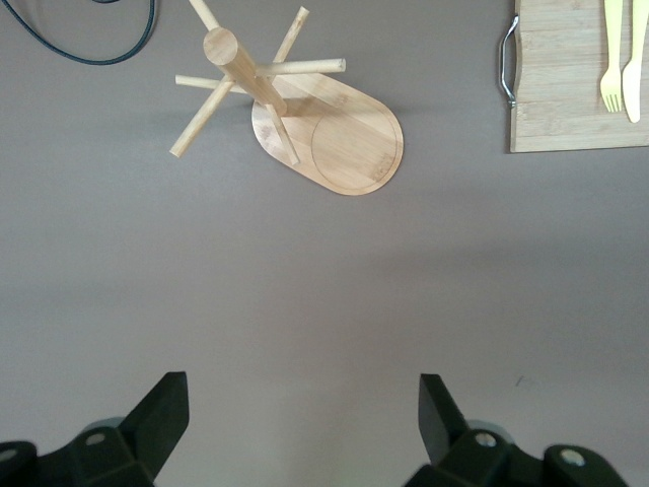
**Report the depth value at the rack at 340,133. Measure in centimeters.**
54.6 centimetres

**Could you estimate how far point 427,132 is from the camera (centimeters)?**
55.4 centimetres

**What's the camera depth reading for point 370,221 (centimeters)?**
57.9 centimetres

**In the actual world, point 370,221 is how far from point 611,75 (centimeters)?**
37.1 centimetres

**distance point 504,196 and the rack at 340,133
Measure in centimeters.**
25.5 centimetres

